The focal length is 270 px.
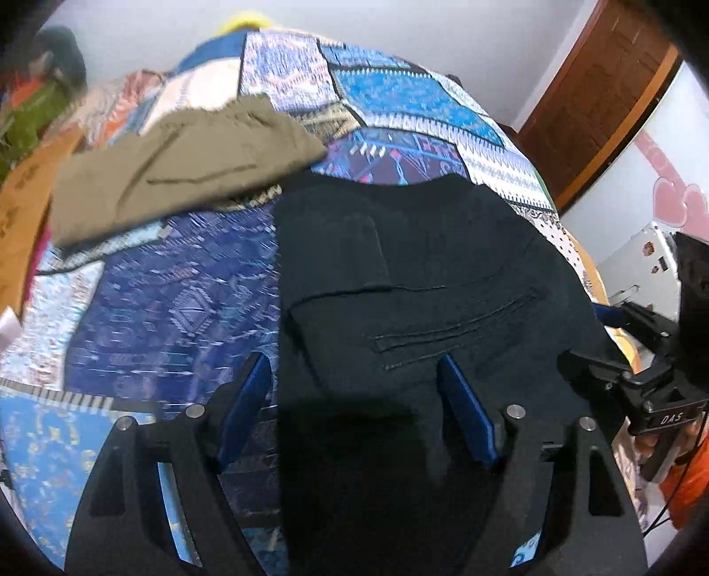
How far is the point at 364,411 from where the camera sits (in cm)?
10.0

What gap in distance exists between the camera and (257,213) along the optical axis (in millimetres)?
234

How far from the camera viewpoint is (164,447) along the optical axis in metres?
0.05

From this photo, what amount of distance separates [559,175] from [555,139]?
0.29 m

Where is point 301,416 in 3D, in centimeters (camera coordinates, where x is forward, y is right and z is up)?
(10.2, -2.2, -5.4)

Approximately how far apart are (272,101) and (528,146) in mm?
2207

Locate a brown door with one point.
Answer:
(598, 98)

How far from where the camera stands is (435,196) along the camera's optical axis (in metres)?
0.19

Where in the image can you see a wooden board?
(22, 213)

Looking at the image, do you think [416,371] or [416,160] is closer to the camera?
[416,371]

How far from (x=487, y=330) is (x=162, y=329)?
0.661 ft

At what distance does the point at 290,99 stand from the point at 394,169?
259 mm

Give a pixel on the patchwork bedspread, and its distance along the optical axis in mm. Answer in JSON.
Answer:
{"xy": [169, 301], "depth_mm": 163}

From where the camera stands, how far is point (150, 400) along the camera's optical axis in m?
0.12

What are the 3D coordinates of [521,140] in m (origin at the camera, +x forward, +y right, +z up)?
(1.736, 1.396, 1.227)

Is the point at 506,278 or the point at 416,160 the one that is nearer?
the point at 506,278

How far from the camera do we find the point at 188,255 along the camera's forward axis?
7.54 inches

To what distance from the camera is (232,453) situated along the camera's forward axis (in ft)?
0.20

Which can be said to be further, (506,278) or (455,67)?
(455,67)

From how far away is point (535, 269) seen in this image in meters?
0.16
